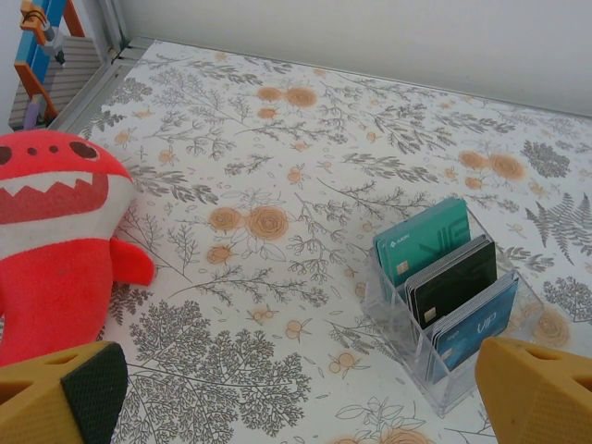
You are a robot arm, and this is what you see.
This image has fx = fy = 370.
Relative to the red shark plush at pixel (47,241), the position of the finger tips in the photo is lower.
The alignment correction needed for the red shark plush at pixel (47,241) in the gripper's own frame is 0.167 meters left and 0.044 meters down.
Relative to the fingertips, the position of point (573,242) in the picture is higher.
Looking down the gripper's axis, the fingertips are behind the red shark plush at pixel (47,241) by 0.141 meters.
